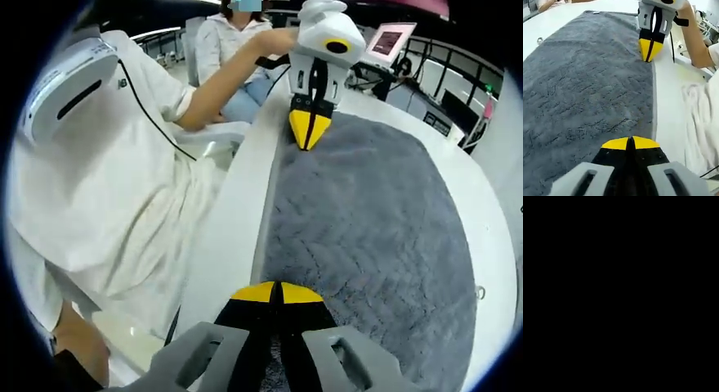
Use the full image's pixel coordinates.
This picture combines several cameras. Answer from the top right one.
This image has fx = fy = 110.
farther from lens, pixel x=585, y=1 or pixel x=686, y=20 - Pixel x=585, y=1
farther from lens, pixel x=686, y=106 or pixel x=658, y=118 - Pixel x=686, y=106
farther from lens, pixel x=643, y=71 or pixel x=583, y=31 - Pixel x=583, y=31
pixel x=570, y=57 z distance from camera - 20.4 centimeters
